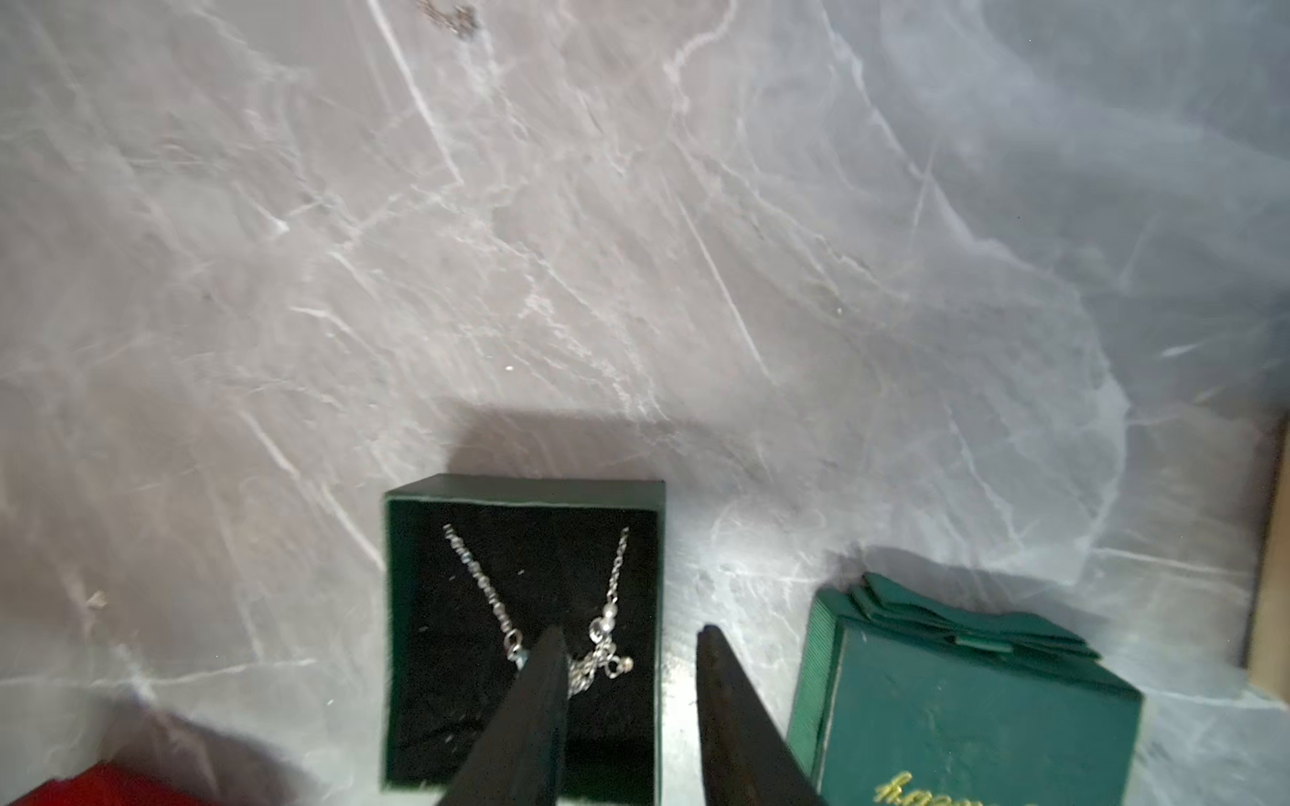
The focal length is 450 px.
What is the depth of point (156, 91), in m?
0.173
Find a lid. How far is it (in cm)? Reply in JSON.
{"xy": [977, 712], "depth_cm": 13.1}
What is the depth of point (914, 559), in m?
0.151
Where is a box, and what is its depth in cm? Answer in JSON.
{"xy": [524, 489], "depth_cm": 14.8}
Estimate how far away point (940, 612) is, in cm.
13.8
